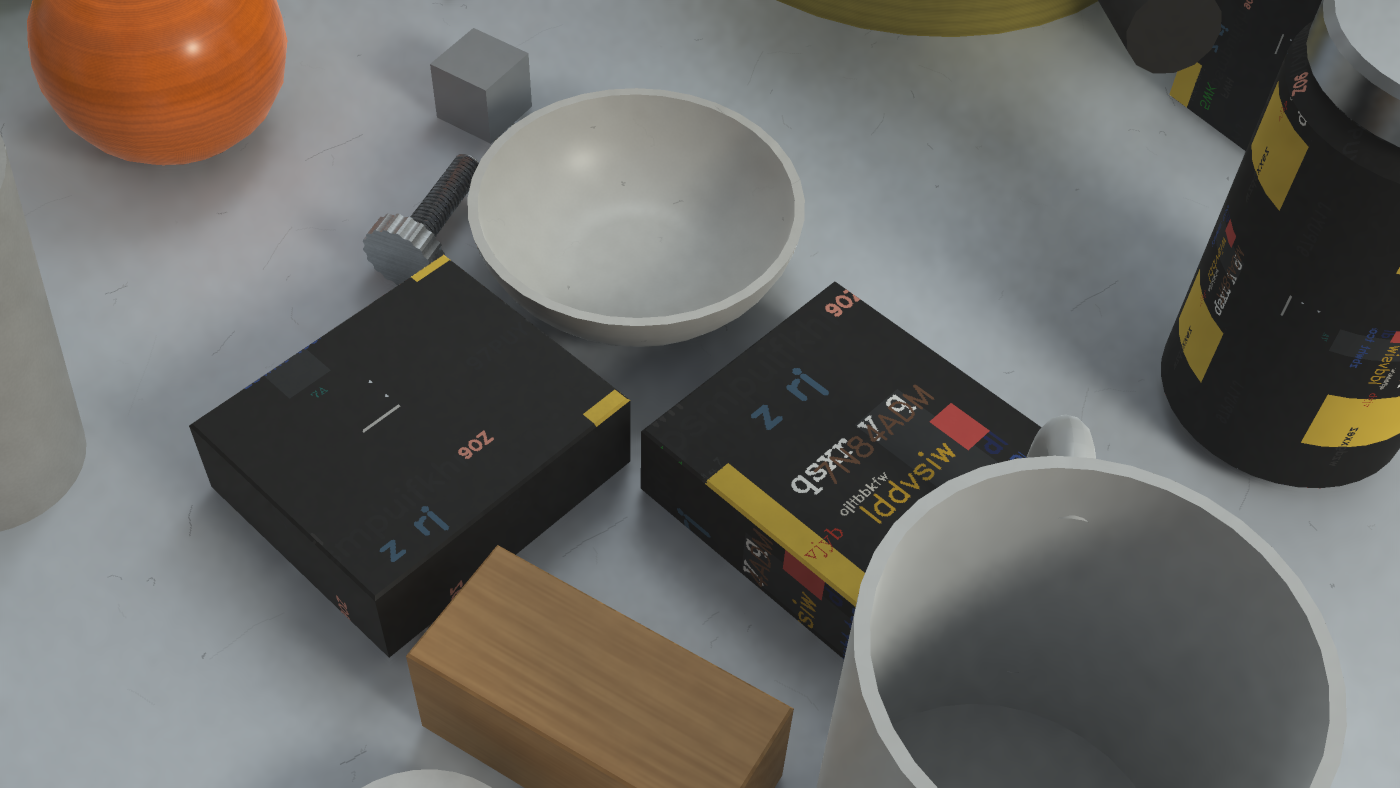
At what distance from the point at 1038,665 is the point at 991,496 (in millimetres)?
75

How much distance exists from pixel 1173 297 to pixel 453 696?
261 millimetres

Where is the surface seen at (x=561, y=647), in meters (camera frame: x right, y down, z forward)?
(-0.032, 0.059, 0.358)

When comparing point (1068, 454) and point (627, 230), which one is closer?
point (1068, 454)

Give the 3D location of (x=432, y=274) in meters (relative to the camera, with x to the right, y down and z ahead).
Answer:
(-0.076, -0.034, 0.439)

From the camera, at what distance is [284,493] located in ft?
1.282

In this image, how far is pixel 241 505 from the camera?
413mm

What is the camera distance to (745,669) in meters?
0.397

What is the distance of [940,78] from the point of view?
1.791ft

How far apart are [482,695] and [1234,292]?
8.59 inches

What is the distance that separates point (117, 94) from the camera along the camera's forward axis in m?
0.457

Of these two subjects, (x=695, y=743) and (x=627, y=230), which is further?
(x=627, y=230)

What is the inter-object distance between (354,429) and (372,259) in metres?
0.084

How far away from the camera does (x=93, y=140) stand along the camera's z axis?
477mm

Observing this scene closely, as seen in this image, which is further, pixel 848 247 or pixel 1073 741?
pixel 848 247

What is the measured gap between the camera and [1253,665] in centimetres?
31.2

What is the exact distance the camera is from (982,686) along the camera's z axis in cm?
38.1
